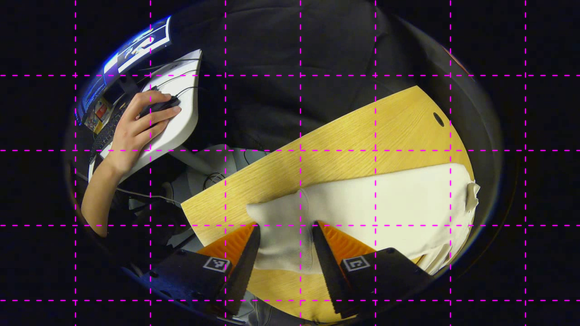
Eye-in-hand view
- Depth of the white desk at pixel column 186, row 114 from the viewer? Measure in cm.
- 16.6 centimeters
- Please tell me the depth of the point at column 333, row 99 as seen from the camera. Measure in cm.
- 65.4 centimeters
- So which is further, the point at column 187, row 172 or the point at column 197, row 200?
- The point at column 187, row 172
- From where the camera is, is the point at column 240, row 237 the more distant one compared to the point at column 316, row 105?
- No
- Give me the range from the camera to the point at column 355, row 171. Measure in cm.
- 16.3 centimeters
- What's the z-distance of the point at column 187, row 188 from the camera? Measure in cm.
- 81.8 centimeters
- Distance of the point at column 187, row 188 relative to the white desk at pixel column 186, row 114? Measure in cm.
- 89.6 centimeters
